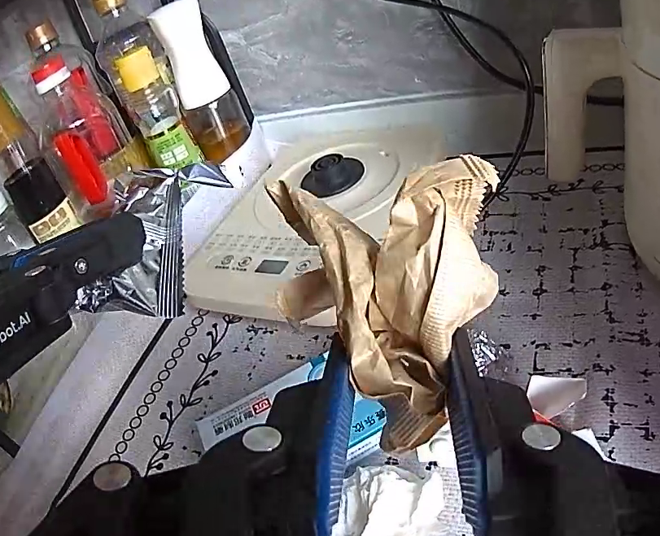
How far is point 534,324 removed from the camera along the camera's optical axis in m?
0.279

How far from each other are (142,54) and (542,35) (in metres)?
0.352

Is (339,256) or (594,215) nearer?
(339,256)

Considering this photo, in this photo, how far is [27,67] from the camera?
472 millimetres

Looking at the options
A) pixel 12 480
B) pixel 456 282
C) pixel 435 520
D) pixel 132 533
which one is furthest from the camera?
pixel 12 480

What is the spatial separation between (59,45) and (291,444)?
531 mm

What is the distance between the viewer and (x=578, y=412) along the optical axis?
226 millimetres

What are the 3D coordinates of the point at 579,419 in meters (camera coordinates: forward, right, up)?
(0.224, 0.123, -0.080)

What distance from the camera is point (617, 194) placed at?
33.0cm

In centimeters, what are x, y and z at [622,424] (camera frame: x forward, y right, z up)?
(21.0, 14.2, -8.2)

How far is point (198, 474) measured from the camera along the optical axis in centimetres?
7.5

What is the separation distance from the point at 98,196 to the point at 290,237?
177 millimetres

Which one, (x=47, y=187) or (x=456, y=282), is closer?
(x=456, y=282)

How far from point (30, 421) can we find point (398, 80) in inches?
17.58

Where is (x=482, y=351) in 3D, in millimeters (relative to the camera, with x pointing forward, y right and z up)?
(279, 87, -50)

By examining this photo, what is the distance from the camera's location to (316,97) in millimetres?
493

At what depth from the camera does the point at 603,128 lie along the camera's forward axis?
37.3 centimetres

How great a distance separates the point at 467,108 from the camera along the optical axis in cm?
42.3

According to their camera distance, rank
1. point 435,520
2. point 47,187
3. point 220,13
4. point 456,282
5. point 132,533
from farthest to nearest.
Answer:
point 220,13
point 47,187
point 435,520
point 456,282
point 132,533

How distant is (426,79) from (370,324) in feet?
1.216

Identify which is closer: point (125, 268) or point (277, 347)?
point (125, 268)

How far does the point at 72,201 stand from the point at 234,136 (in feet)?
0.573

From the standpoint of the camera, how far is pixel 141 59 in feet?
1.304
